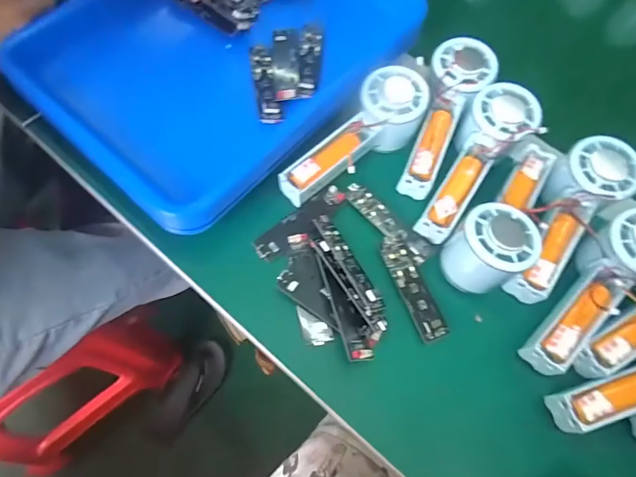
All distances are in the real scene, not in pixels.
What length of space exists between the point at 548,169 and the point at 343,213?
0.616 feet

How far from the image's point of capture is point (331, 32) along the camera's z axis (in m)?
0.422

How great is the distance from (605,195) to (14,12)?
20.95 inches

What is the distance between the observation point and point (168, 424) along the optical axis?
919 millimetres

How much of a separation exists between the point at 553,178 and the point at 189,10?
15.11 inches

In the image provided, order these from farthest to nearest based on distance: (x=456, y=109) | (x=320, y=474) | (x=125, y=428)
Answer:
(x=125, y=428), (x=320, y=474), (x=456, y=109)

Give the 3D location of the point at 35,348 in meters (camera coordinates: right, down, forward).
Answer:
(-0.334, 0.130, 0.484)

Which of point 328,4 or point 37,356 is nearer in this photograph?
point 328,4

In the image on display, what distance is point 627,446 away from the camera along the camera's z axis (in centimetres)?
33.3

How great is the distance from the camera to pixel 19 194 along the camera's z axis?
0.595 m

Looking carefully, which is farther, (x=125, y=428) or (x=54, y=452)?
(x=125, y=428)

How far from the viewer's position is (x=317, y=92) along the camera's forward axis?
0.388m

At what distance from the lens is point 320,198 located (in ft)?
1.246

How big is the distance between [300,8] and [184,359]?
0.789 metres

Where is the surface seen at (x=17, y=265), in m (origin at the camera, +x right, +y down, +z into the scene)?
(-0.350, 0.032, 0.475)

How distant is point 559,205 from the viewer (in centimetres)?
36.4

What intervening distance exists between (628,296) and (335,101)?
0.932ft

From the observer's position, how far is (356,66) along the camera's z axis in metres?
0.412

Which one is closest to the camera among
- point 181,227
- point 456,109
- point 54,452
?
point 181,227

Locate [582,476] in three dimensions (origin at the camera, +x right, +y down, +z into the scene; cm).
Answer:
(19.7, 17.7, 32.5)

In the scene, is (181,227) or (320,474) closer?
(181,227)

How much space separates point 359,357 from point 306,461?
24.5 centimetres

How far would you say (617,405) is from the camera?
1.009 feet
